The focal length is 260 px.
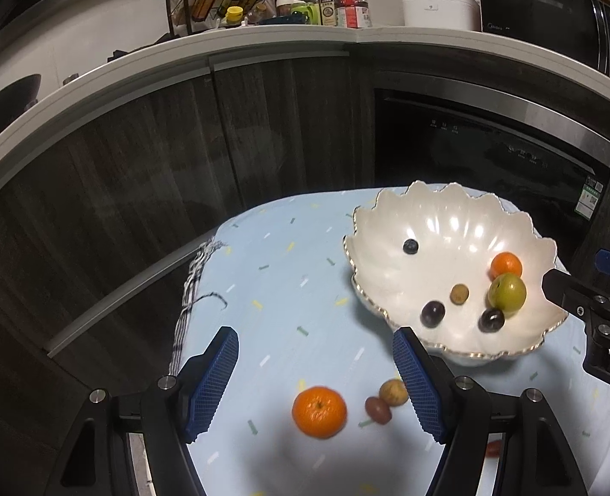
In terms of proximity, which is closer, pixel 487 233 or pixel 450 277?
pixel 450 277

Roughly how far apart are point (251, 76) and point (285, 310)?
0.428 meters

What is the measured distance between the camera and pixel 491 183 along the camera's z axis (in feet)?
1.532

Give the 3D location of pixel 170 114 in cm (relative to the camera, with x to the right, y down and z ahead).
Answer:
(-23.1, -23.0, 36.3)

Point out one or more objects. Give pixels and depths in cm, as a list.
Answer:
- white scalloped bowl (442, 224): 35.3 cm
- red-brown fruit (377, 409): 18.6 cm
- blue cloth (275, 279): 33.7 cm
- tan longan (393, 393): 19.1 cm

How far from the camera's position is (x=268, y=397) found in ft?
0.714

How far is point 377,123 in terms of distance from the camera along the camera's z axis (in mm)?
634

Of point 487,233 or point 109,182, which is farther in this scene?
point 109,182

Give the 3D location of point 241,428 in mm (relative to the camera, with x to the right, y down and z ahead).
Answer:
(-61, 164, 194)

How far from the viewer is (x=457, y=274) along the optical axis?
298 millimetres

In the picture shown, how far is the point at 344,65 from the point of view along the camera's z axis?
53.7 centimetres

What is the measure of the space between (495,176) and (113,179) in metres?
0.749

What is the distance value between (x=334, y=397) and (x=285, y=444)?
6.5 centimetres

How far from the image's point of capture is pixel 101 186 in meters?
0.333

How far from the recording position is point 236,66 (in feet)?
1.279

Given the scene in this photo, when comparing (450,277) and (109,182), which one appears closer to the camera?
(450,277)

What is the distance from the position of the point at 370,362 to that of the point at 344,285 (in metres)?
0.108

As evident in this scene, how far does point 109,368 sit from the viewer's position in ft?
1.490
